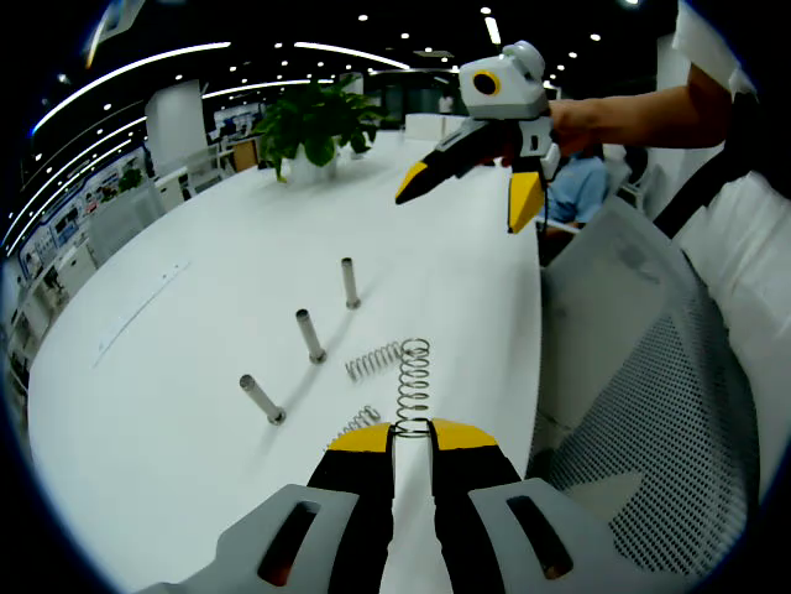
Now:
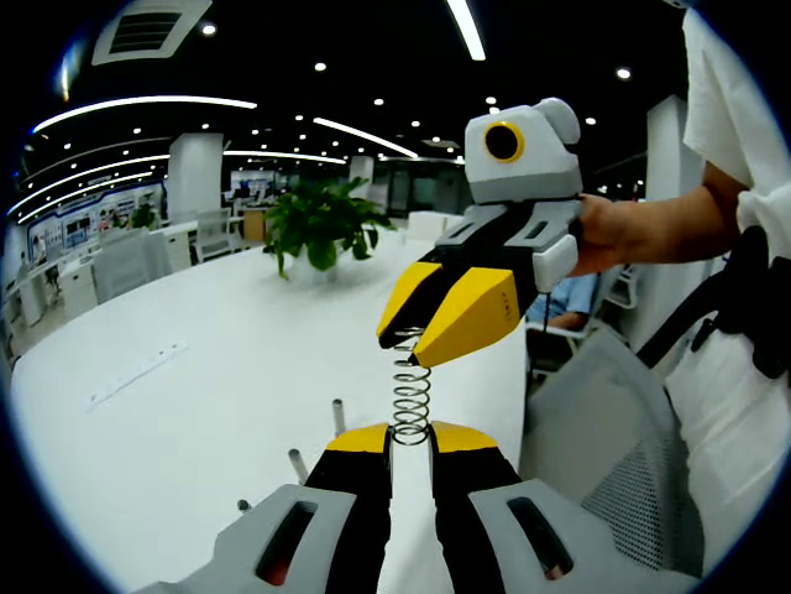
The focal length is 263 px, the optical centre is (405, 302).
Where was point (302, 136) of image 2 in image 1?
[284, 63]
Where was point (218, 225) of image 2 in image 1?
[208, 163]
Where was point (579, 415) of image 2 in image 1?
[599, 279]
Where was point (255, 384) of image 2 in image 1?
[259, 274]
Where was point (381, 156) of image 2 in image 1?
[371, 71]
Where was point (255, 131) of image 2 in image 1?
[233, 68]
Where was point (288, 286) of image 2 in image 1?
[287, 188]
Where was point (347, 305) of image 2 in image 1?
[350, 194]
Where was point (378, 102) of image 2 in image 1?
[363, 17]
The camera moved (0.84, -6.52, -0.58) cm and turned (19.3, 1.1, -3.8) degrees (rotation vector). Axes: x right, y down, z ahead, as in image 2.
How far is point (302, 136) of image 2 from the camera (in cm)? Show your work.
In image 1: (284, 63)
Lens distortion: too large to triangulate
Depth ≈ 489.9 cm
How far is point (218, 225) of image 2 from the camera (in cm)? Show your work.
In image 1: (208, 163)
Lens distortion: too large to triangulate
Depth ≈ 231.1 cm
